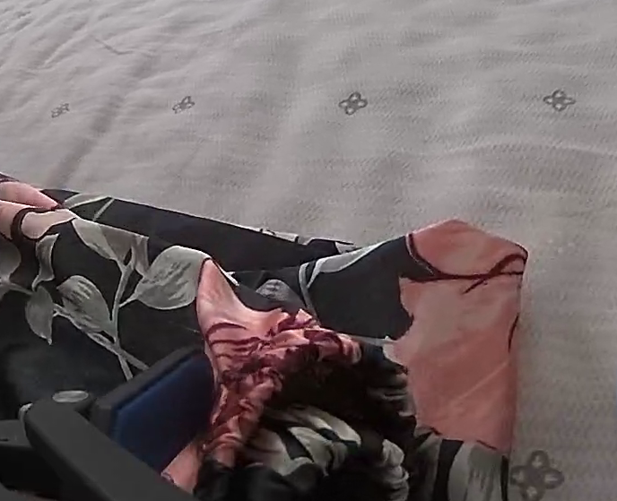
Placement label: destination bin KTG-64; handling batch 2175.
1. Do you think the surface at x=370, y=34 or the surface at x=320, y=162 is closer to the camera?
The surface at x=320, y=162
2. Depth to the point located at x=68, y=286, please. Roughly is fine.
19 cm
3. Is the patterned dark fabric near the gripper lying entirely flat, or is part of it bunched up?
Part of the fabric is bunched up near the gripper.
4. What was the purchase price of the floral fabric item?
The purchase price of the floral fabric item cannot be determined from the photo.
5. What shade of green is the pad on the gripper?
The pad is blue, not green.
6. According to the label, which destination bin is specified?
The specified destination bin is KTG-64.
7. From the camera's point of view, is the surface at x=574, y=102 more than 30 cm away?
No
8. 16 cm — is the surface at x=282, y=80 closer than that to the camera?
No
